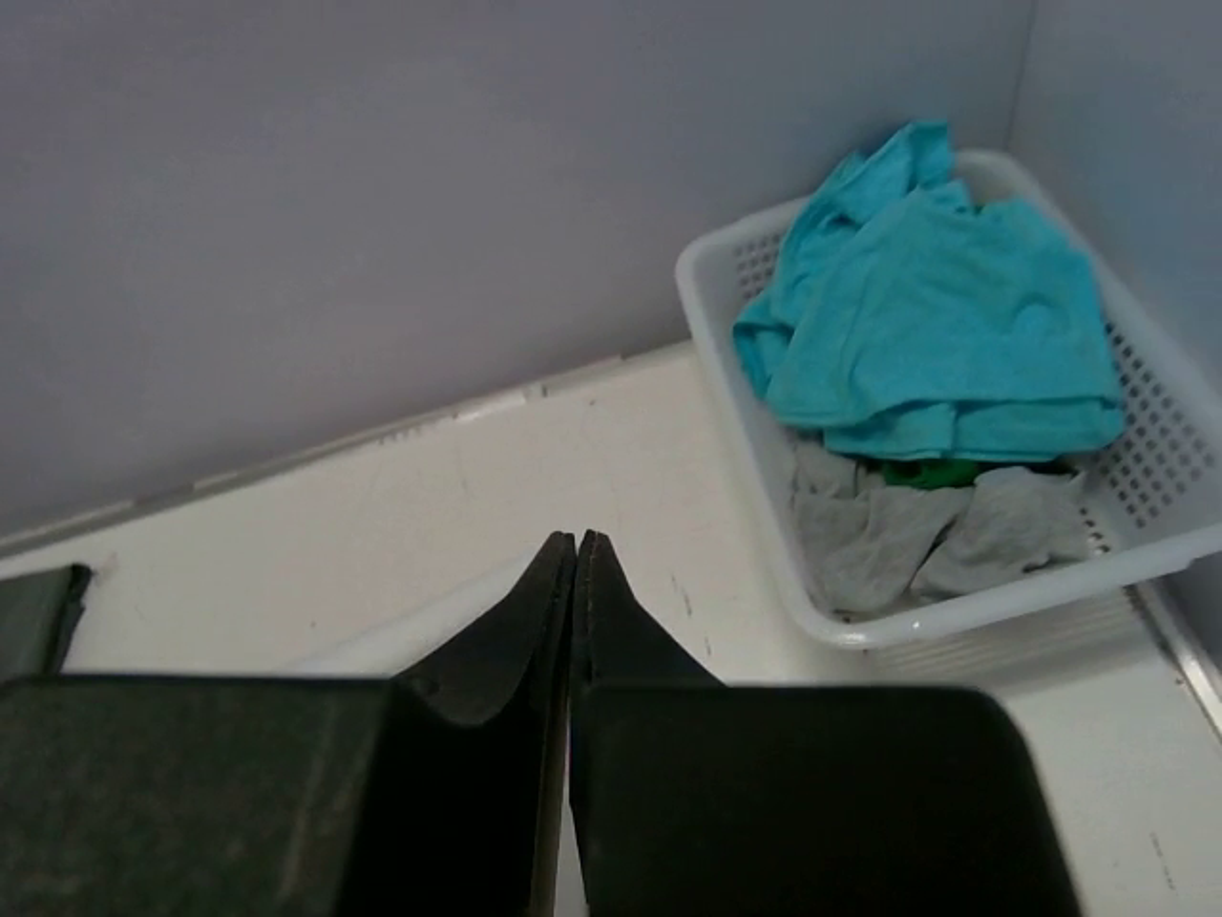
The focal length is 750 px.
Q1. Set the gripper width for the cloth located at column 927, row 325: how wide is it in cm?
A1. 25.0 cm

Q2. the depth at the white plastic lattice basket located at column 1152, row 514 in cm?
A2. 45.8 cm

